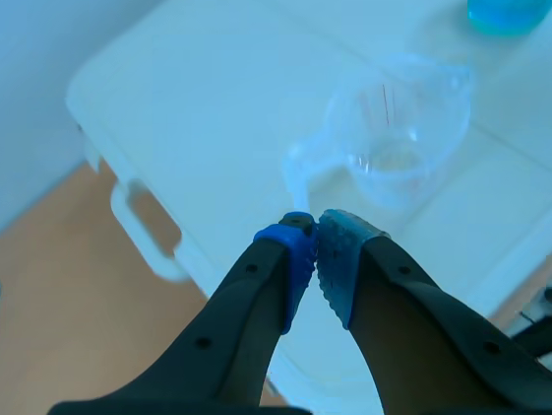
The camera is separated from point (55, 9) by 22.9 inches.
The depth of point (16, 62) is 23.2 inches.
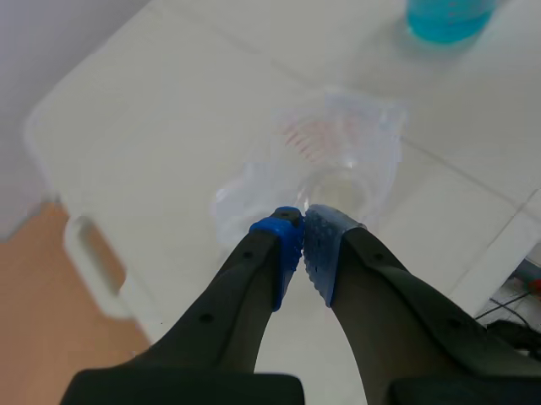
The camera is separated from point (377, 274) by 3.1 inches.
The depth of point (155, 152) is 14.3 inches.
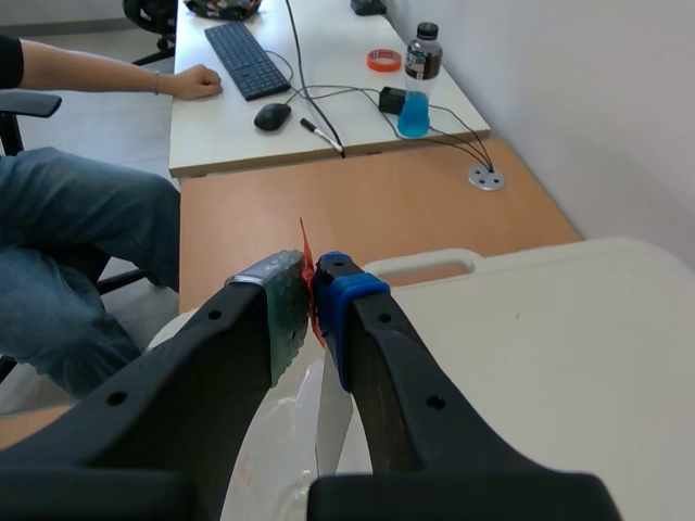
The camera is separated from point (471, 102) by 41.1 inches.
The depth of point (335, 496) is 1.6 inches.
